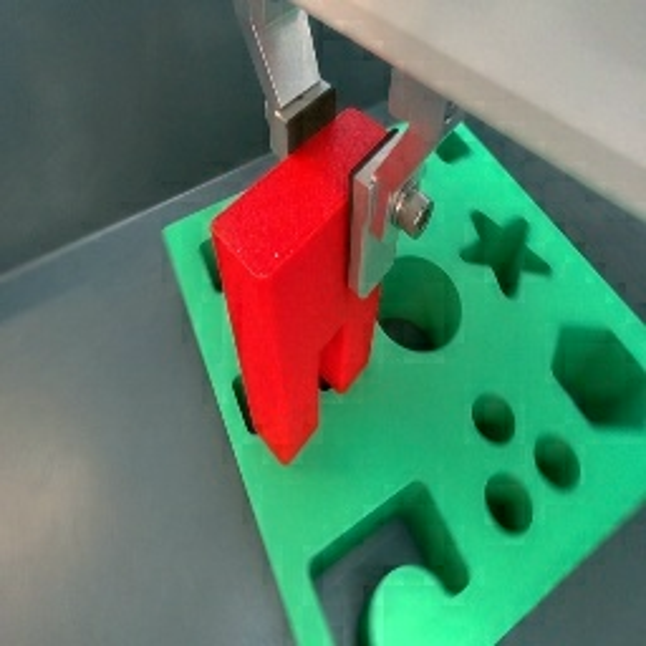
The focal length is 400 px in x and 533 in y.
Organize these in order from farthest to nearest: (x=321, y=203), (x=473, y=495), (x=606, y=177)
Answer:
1. (x=473, y=495)
2. (x=321, y=203)
3. (x=606, y=177)

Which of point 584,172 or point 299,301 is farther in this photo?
point 299,301

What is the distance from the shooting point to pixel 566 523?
178 mm

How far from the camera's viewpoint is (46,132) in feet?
0.87

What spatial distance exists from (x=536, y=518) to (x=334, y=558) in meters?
0.10

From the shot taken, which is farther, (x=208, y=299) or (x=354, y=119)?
(x=208, y=299)

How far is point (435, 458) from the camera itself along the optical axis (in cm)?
19.0

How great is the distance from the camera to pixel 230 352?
0.21 m

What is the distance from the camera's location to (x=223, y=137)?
1.088 feet

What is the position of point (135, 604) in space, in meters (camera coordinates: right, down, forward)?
(-0.094, 0.111, 0.204)

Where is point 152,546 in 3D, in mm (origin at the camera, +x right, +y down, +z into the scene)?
(-90, 93, 216)

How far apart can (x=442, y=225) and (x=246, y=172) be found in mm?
181

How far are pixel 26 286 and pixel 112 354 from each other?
0.09 m

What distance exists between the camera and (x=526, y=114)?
66 millimetres

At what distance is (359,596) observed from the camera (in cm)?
20.6

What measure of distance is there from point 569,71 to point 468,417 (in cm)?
15.8

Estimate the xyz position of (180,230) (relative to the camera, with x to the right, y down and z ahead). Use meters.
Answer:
(-0.086, -0.044, 0.249)

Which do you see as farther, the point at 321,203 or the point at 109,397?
the point at 109,397

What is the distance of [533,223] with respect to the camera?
261 mm

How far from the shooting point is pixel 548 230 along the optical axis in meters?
0.26

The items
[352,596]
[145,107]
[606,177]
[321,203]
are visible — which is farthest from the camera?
[145,107]

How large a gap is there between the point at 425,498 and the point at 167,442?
154 mm

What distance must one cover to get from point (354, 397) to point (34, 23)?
25.2cm
